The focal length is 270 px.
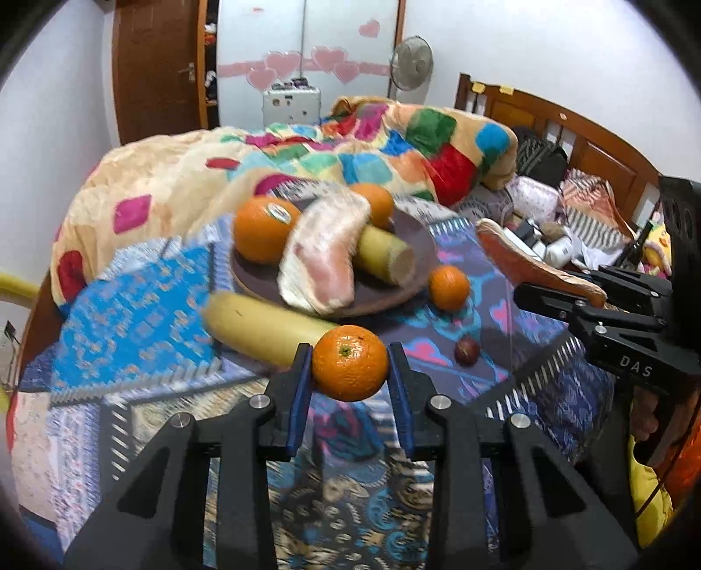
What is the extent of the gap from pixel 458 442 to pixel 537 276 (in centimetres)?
12.4

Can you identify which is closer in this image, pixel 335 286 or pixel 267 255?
pixel 335 286

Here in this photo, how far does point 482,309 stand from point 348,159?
1.567ft

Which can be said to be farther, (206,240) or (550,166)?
(550,166)

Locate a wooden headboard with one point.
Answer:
[592,144]

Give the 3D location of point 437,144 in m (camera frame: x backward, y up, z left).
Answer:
(-0.623, 0.367, -0.228)

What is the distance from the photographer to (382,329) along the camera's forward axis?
195mm

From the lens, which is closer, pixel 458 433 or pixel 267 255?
pixel 458 433

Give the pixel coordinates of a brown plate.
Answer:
(415,245)

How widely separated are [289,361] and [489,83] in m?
1.730

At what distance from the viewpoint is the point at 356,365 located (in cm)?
10.0

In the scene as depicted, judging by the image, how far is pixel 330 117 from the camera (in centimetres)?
101.5

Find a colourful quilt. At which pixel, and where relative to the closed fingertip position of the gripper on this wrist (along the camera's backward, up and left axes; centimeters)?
(351, 153), offset (-46.0, 34.3, 0.0)

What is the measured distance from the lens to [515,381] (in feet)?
0.530

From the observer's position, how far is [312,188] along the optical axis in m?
0.425

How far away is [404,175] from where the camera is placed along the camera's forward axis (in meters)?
0.559

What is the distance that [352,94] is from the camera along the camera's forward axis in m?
1.727

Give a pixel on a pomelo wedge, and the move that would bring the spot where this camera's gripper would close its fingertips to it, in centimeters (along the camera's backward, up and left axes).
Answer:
(324, 268), offset (-5.6, 4.5, 1.8)

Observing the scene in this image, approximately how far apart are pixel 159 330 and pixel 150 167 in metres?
0.541

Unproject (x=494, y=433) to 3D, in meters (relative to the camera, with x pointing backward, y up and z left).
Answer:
(-0.062, -0.044, -0.042)

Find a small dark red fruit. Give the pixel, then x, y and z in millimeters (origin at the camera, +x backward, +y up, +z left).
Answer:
(466, 350), at (-170, -47, -79)

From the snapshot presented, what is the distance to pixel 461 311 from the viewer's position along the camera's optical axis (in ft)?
0.704
